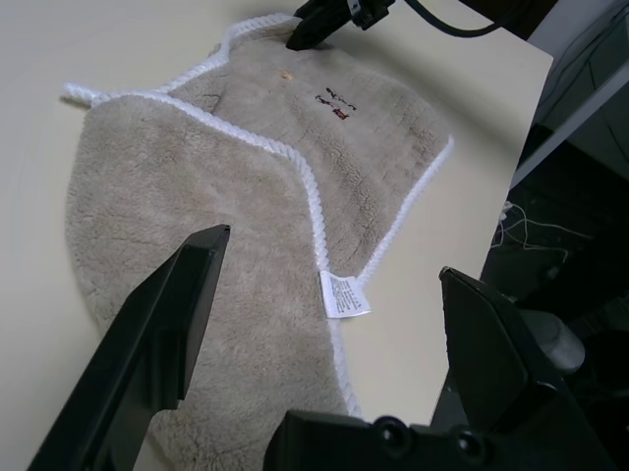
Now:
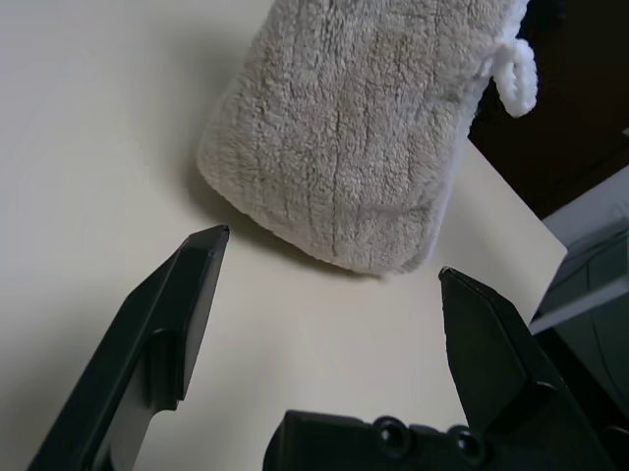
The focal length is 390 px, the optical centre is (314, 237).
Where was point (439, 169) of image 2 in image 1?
moved
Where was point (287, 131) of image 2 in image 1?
moved
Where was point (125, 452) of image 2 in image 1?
on the gripper
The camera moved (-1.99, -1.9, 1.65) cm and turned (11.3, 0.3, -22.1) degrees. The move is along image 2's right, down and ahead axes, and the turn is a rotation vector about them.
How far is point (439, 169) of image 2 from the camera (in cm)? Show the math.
Same point in image 1: it moved, so can't triangulate
Depth by eye ≈ 21.1 cm
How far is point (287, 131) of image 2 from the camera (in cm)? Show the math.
Same point in image 1: it moved, so can't triangulate
Depth by eye ≈ 20.1 cm
